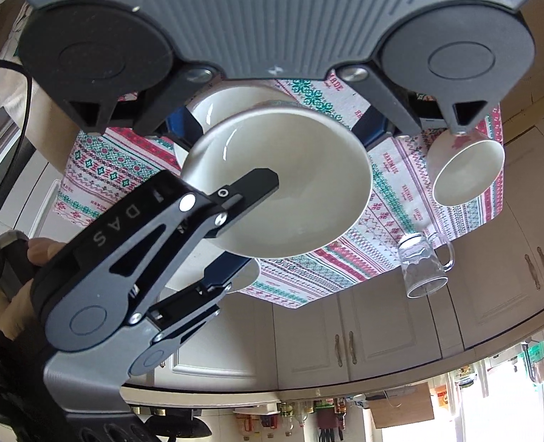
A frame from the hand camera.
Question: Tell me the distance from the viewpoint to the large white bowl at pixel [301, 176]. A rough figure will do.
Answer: 178 millimetres

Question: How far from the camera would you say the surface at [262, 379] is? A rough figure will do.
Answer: 1059 millimetres

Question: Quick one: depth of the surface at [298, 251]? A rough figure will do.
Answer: 187 millimetres

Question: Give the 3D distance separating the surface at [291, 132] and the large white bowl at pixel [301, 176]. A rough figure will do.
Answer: 32 millimetres

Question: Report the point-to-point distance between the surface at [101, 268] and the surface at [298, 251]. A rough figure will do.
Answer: 137 millimetres

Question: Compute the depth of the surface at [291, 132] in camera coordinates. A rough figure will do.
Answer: 160 millimetres

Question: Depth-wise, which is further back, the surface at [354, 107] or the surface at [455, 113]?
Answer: The surface at [354, 107]

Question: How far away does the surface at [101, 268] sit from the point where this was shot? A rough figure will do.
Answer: 72 millimetres

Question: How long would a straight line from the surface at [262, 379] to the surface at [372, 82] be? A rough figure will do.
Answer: 1257 millimetres

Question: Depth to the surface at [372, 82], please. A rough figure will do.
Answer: 60 millimetres

